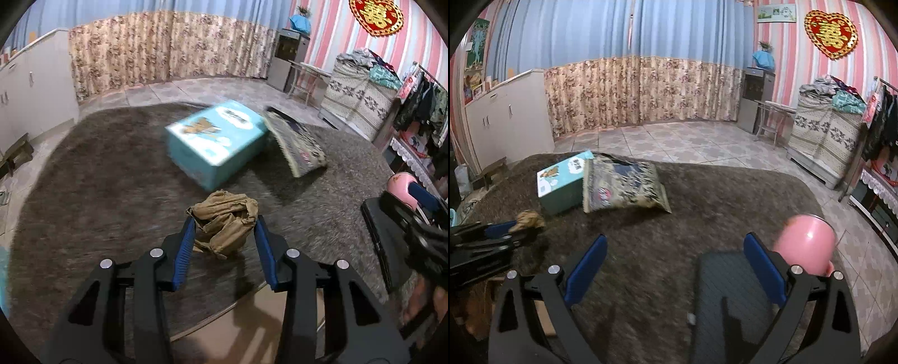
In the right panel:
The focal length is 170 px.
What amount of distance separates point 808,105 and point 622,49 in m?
2.175

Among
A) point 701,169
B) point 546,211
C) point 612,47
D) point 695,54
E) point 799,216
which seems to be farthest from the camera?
point 695,54

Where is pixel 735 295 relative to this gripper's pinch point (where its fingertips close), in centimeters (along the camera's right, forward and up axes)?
(5.7, 0.4, -6.9)

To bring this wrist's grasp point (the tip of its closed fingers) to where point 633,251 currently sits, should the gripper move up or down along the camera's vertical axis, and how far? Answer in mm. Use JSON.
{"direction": "down", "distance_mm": 42}

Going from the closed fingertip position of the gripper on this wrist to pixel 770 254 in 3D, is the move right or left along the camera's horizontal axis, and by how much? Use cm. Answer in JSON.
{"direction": "right", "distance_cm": 5.1}

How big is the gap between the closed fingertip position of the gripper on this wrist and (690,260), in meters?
0.076

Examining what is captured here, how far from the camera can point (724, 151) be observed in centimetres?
168.8

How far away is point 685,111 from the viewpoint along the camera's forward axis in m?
2.370

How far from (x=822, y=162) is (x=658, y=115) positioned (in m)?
2.118

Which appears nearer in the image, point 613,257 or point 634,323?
point 634,323

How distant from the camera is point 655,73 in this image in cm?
188.4

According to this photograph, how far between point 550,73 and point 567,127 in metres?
0.778

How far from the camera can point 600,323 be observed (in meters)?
0.114

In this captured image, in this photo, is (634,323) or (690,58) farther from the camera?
(690,58)

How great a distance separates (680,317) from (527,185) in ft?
1.161

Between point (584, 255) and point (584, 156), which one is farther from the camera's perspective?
point (584, 156)

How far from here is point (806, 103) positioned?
126.6 centimetres

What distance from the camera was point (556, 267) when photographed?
0.060 meters

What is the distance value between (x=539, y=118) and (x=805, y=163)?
2732 mm

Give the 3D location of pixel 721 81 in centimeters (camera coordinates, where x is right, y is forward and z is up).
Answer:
(69.8, 218.4, 153.4)

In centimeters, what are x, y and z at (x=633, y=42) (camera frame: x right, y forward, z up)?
(-48.8, 151.6, 170.6)

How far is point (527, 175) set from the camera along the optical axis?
28.1cm

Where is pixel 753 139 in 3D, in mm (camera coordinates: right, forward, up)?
(1087, 2129, 621)

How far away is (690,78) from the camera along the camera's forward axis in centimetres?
207.7

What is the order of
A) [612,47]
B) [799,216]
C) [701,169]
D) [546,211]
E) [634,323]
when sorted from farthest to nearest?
1. [612,47]
2. [701,169]
3. [546,211]
4. [799,216]
5. [634,323]

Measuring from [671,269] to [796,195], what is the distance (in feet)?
0.857

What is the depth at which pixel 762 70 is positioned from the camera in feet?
5.911
